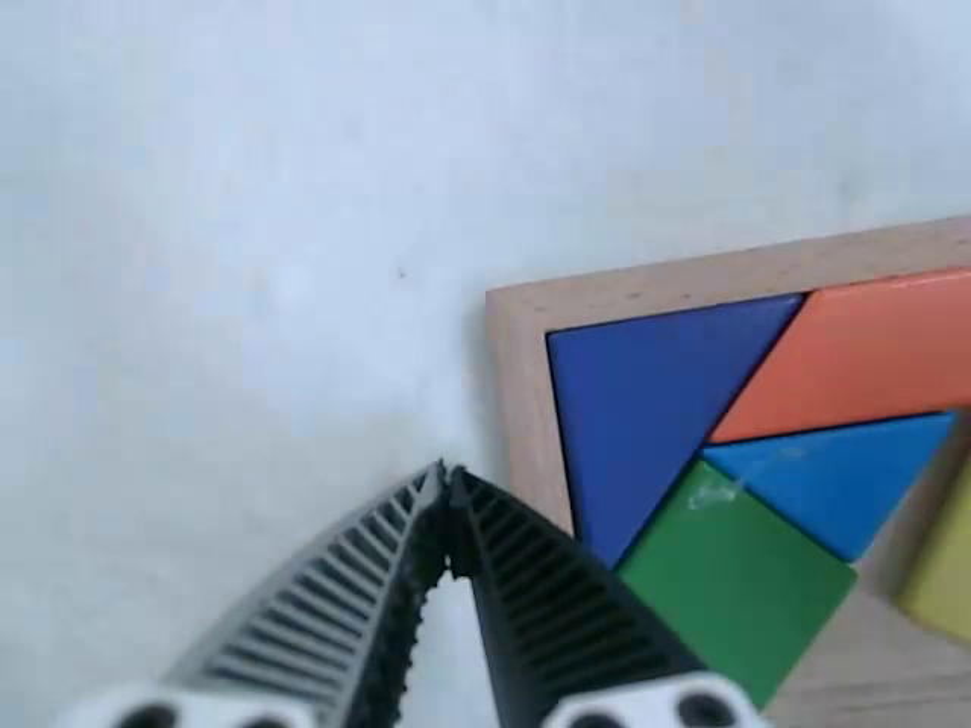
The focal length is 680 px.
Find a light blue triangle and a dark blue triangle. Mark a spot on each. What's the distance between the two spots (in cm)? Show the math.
Light blue triangle: at (842, 473), depth ≈ 13.2 cm
Dark blue triangle: at (654, 399), depth ≈ 13.4 cm
Offset across the image ≈ 3.8 cm
Depth offset = 13.4 - 13.2 = 0.2 cm
Distance = √(offset across the image² + depth offset²) = √(3.8² + 0.2²) = 3.8 cm
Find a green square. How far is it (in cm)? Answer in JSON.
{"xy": [741, 581], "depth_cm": 13.3}
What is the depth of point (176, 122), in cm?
14.7
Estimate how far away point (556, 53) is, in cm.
14.4
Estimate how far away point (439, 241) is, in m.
0.144
